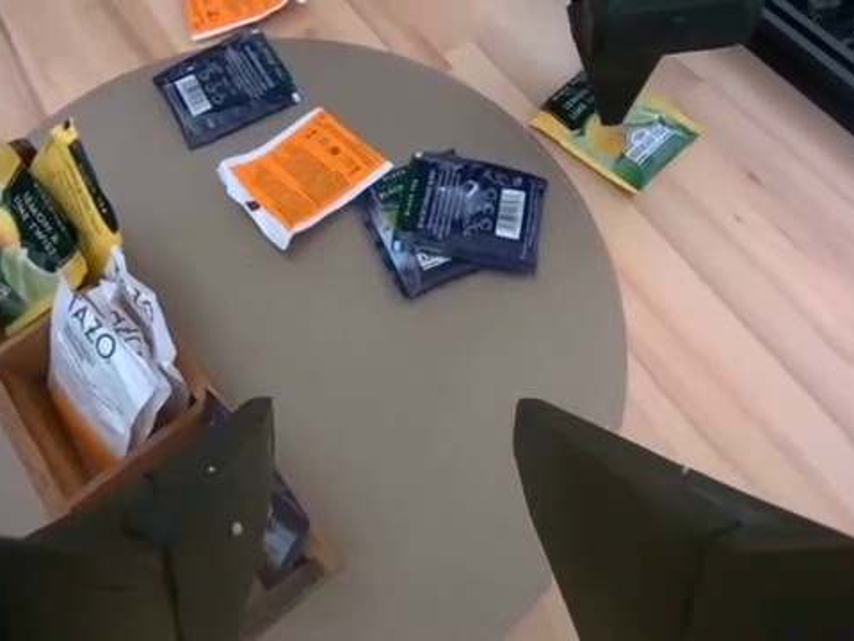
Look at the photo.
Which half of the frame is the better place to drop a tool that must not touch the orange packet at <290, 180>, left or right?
right
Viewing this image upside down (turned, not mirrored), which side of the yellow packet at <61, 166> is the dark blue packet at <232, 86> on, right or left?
left
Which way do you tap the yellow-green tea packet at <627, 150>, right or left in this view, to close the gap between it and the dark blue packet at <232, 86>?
left
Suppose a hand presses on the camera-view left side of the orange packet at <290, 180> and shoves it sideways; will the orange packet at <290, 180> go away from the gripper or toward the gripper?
toward the gripper
